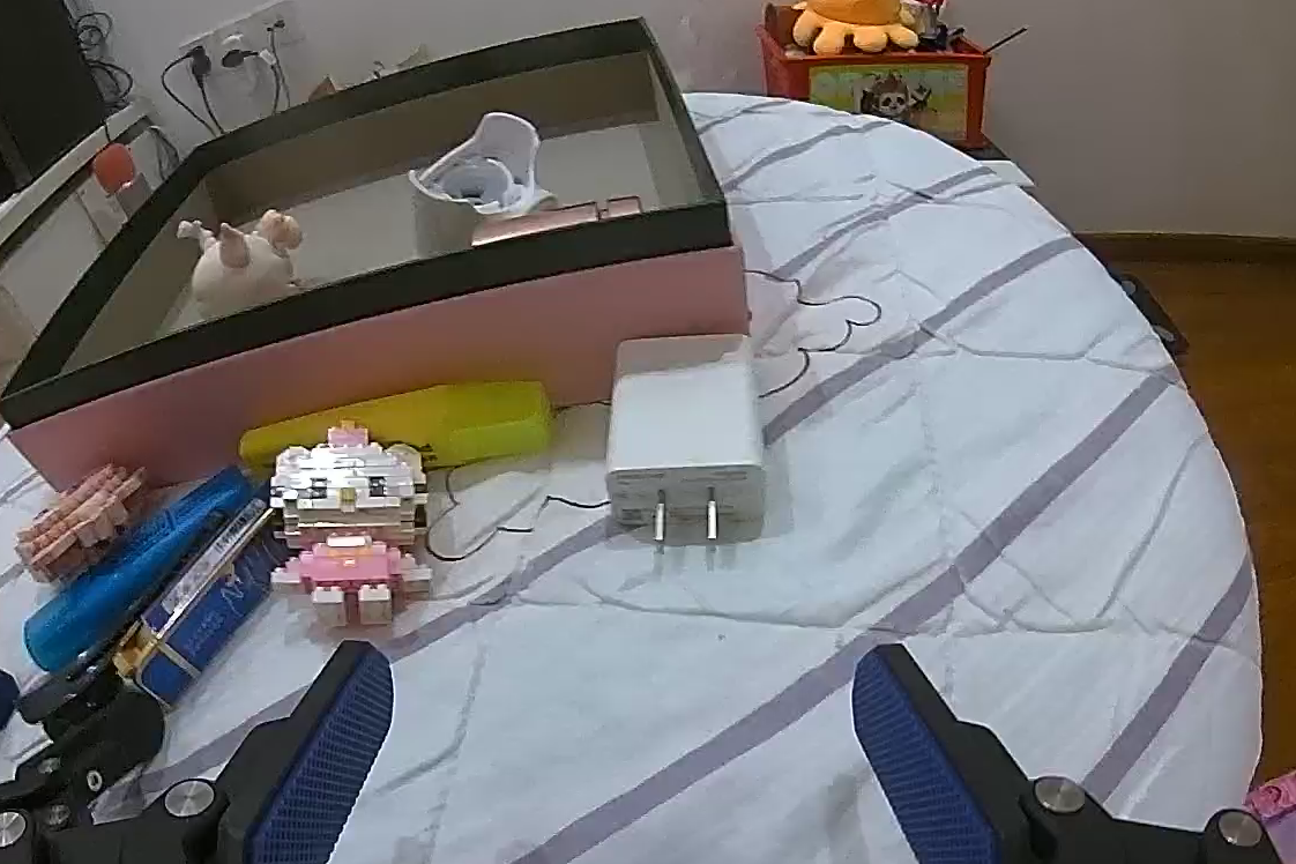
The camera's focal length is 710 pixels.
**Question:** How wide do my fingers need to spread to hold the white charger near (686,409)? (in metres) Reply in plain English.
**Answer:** The white charger near (686,409) measures 0.038 m across.

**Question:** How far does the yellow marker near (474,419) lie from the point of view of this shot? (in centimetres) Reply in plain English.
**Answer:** The estimated depth of the yellow marker near (474,419) from the camera is 20.0 cm.

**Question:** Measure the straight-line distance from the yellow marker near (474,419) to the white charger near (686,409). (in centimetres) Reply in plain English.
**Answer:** Measured in 3D, the distance from the yellow marker near (474,419) to the white charger near (686,409) is 6.2 cm.

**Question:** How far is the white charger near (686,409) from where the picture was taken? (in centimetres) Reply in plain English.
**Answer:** Looking through the camera, the white charger near (686,409) is about 18.1 cm away.

